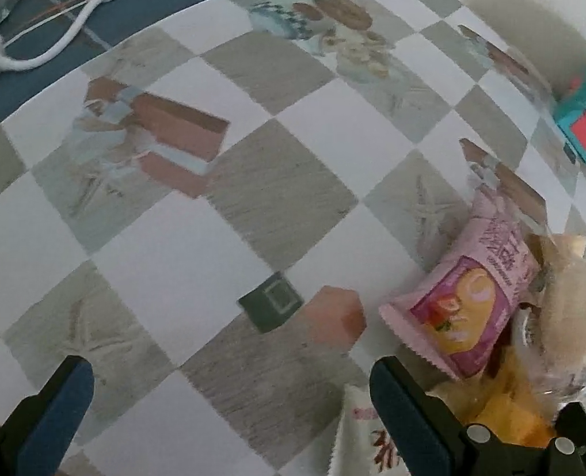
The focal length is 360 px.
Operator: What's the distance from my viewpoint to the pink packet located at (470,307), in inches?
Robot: 5.6 in
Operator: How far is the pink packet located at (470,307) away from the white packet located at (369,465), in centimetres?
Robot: 8.0 cm
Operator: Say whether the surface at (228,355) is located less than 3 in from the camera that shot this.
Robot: no
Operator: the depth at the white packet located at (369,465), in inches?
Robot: 4.9 in
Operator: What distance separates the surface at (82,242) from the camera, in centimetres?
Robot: 14.5 cm
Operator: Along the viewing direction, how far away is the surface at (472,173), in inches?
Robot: 8.4 in
